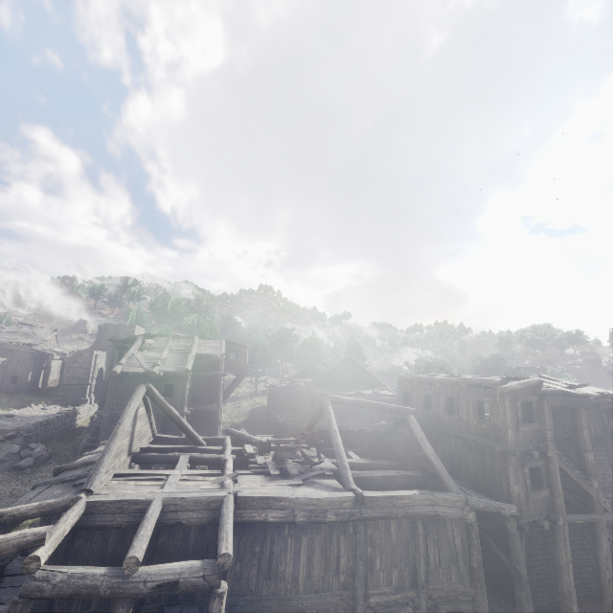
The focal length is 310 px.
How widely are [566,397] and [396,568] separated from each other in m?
11.6

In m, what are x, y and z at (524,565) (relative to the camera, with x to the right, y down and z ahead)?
(8.63, 10.26, 12.14)

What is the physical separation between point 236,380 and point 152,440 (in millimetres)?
11183

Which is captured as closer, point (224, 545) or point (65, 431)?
point (224, 545)

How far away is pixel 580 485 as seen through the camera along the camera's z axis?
1419 centimetres

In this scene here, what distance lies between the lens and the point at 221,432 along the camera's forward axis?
29953mm

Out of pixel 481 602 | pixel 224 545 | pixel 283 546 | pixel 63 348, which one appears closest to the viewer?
pixel 224 545

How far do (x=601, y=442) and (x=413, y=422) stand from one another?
11.5 metres

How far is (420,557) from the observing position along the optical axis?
11289mm

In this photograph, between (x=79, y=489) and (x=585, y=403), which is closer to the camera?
(x=79, y=489)

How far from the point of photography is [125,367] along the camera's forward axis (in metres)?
22.3

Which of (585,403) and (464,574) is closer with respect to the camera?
(464,574)

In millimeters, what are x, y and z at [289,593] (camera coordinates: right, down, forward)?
(-557, 9535, 10188)

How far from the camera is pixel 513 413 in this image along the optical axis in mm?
14289

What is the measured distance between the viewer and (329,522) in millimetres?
10984

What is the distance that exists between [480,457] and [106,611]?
15.7 metres

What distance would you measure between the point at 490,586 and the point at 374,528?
10.3m

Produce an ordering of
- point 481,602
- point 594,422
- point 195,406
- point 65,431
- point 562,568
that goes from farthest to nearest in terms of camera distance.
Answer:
point 65,431 > point 195,406 > point 594,422 > point 562,568 > point 481,602

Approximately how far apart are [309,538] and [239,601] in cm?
276

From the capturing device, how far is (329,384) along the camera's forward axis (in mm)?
30969

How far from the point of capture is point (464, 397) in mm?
16594

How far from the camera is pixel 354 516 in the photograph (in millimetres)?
11148

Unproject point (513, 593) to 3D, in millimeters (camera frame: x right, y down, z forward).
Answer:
(10006, 13842, 14789)
